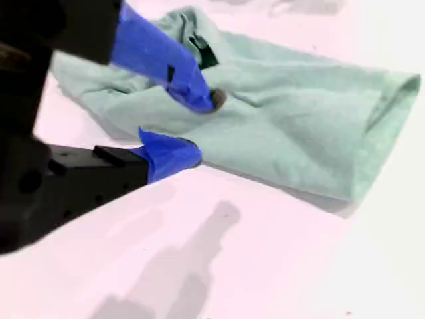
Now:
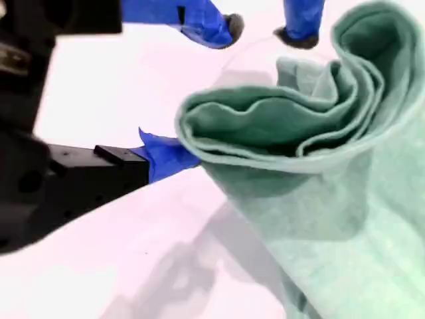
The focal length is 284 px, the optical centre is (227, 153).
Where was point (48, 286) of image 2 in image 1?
out of view
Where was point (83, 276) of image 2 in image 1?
out of view
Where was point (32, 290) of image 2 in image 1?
out of view
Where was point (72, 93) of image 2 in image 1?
out of view
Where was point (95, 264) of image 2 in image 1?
out of view
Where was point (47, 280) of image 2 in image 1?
out of view
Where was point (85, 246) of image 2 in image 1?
out of view
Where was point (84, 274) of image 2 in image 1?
out of view
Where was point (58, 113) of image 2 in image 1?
out of view
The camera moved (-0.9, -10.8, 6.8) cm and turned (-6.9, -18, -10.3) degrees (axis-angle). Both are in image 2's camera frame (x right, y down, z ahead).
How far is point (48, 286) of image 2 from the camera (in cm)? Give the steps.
In image 1: out of view, so can't triangulate
Depth by eye ≈ 22.2 cm
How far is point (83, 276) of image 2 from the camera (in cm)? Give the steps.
In image 1: out of view, so can't triangulate
Depth by eye ≈ 21.5 cm
